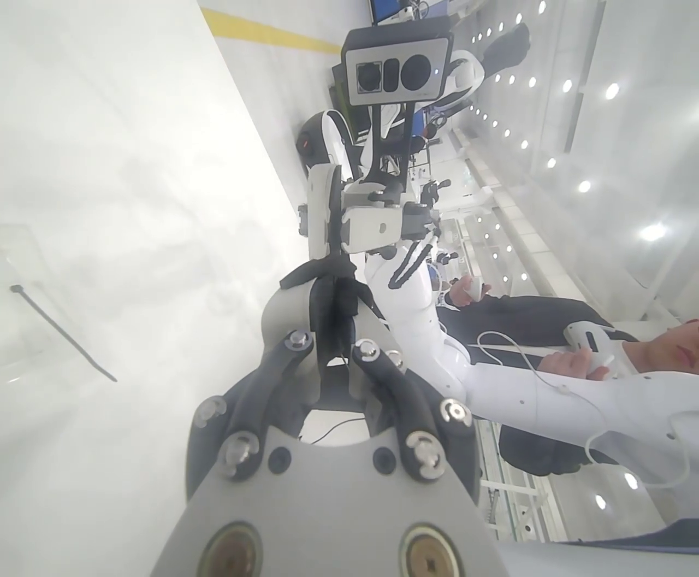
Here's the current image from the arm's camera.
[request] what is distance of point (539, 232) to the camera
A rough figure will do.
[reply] 221 inches
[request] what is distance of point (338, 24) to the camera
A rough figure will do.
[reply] 120 inches
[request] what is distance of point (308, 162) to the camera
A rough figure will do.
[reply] 76 inches
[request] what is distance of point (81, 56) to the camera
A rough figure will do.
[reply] 9 inches
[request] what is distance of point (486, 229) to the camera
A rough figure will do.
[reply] 234 inches
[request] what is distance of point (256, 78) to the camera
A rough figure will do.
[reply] 60 inches
